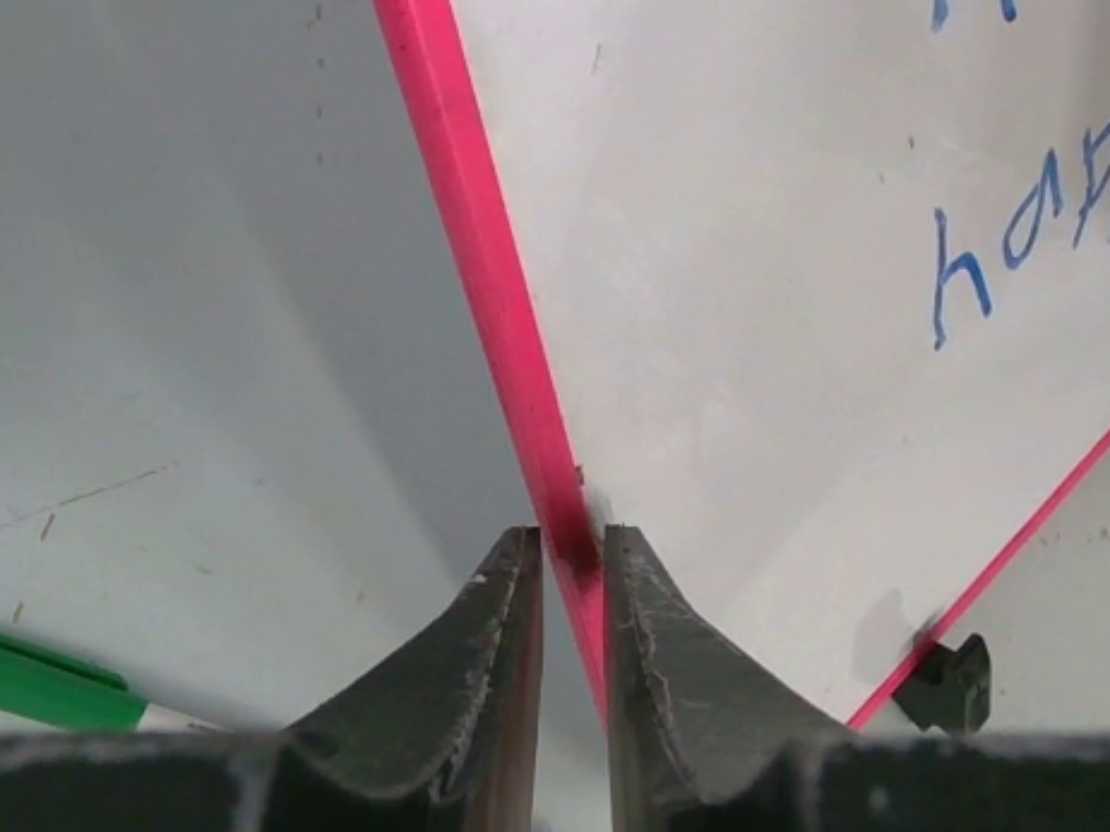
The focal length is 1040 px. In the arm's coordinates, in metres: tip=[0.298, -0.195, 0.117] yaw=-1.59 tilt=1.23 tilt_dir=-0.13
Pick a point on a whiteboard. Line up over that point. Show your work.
Whiteboard: at (731, 181)
Going straight down, the gripper lands at: (429, 654)
Gap right in the picture ≈ 0.013 m
Gap up in the picture ≈ 0.045 m
Picture right, in the arm's axes = (cos(yaw), sin(yaw)) = (cos(-1.59), sin(-1.59)) = (-0.019, -1.000)
Picture up, in the arm's axes = (-sin(yaw), cos(yaw)) = (1.000, -0.019)
Move = gap right · picture right + gap up · picture up = 0.013 · (-0.019, -1.000) + 0.045 · (1.000, -0.019) = (0.045, -0.014) m
Target = tip + move = (0.298, -0.195) + (0.045, -0.014) = (0.343, -0.209) m
Distance to move = √(0.045² + (-0.014)²) = 0.047 m
Lined up before moving (within 0.02 m)? 0.047 ≥ 0.02, so no
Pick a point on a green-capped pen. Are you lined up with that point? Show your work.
Green-capped pen: at (27, 679)
Going straight down, the gripper lands at: (429, 654)
Gap right in the picture ≈ -0.090 m
Gap up in the picture ≈ -0.010 m
Picture right, in the arm's axes = (cos(yaw), sin(yaw)) = (cos(-1.59), sin(-1.59)) = (-0.019, -1.000)
Picture up, in the arm's axes = (-sin(yaw), cos(yaw)) = (1.000, -0.019)
Move = gap right · picture right + gap up · picture up = -0.090 · (-0.019, -1.000) + (-0.010) · (1.000, -0.019) = (-0.008, 0.090) m
Target = tip + move = (0.298, -0.195) + (-0.008, 0.090) = (0.290, -0.105) m
Distance to move = √((-0.008)² + 0.090²) = 0.090 m
Lined up (within 0.02 m)? 0.090 ≥ 0.02, so no
